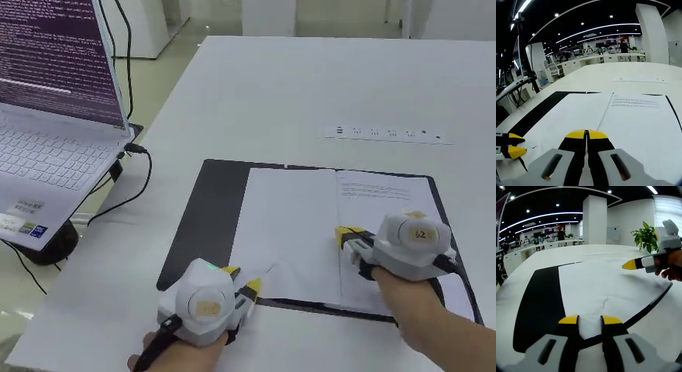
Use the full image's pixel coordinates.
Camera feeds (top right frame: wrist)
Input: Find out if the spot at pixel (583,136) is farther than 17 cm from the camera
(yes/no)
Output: no
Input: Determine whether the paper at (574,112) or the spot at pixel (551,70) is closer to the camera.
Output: the paper at (574,112)
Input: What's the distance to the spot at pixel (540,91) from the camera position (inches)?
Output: 18.7 in
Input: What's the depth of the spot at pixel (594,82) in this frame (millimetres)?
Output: 402 mm
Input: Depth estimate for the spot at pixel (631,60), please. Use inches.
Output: 154.9 in
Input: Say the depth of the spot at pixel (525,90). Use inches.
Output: 56.7 in
